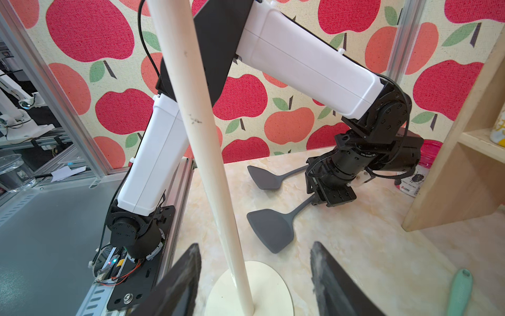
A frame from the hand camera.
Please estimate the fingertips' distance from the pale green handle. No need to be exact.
40 cm
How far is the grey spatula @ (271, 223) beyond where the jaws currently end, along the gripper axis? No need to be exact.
22 cm
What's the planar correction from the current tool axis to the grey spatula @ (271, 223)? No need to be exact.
right by 4 cm and down by 21 cm
